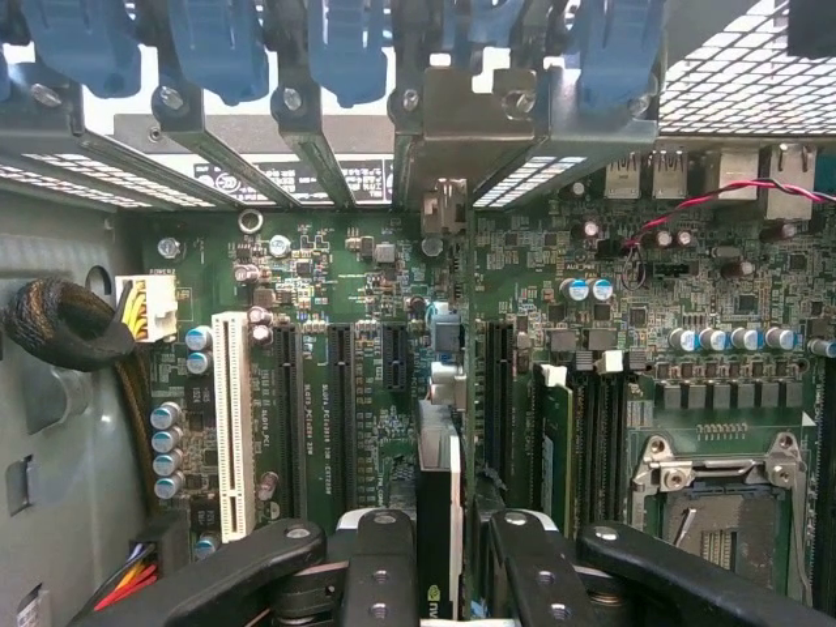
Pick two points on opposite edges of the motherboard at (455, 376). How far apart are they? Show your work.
Actual span ≈ 27.7 cm
Edge pixels: (152, 354), (824, 403)
Span in pixels = sqrt((824 - 152)^2 + (403 - 354)^2) = 674 px
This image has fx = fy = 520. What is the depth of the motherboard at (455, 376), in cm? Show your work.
Distance = focal length * actual span / span in pixels = 520 * 27.7 / 674 = 21.4 cm
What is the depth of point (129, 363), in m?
0.191
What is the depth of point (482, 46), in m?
0.086
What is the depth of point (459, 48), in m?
0.086
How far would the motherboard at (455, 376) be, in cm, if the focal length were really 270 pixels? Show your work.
Distance = focal length * actual span / span in pixels = 270 * 27.7 / 674 = 11.1 cm
